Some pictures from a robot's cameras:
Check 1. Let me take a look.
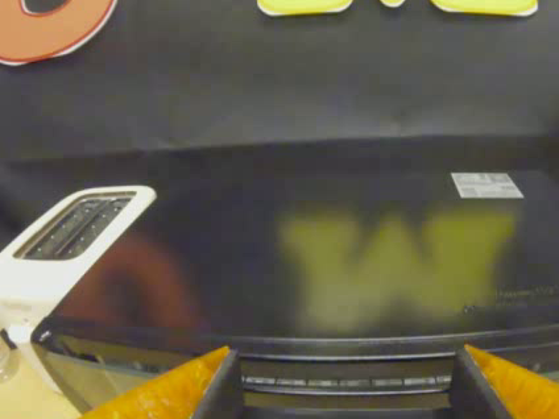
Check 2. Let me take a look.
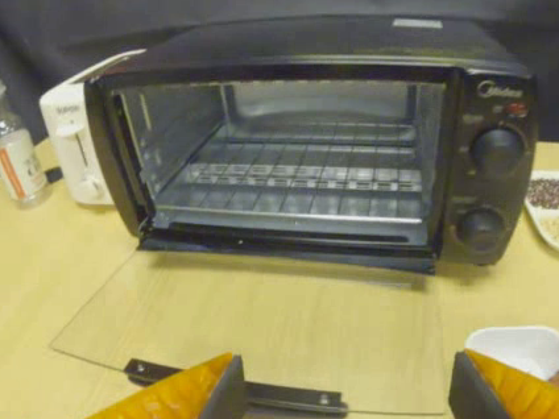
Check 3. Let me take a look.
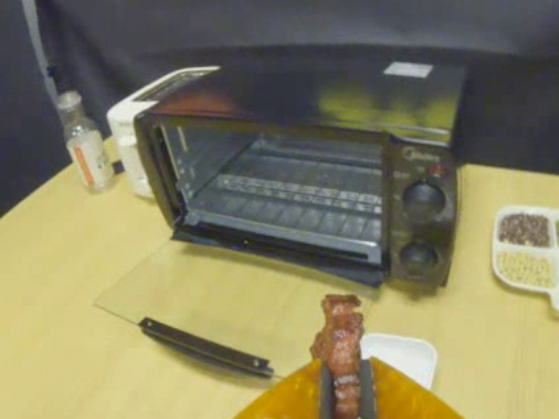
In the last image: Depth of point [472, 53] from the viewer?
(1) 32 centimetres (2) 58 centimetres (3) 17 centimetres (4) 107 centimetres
2
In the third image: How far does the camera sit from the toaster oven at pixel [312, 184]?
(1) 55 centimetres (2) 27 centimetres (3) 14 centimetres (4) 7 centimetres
1
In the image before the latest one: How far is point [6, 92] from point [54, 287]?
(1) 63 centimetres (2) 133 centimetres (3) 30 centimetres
1
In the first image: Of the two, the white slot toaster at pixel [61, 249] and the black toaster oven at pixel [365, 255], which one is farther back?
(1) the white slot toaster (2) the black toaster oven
1
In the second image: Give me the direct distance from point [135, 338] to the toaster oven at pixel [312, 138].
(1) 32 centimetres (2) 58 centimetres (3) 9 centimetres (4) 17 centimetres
1
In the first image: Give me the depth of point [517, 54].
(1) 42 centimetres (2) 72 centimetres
1
